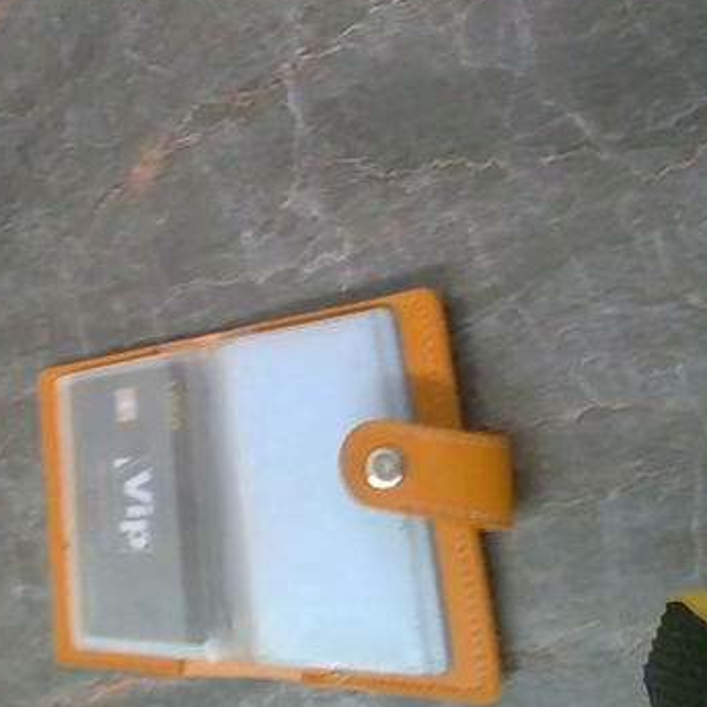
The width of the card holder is 0.102 m.
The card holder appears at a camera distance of 0.230 m.
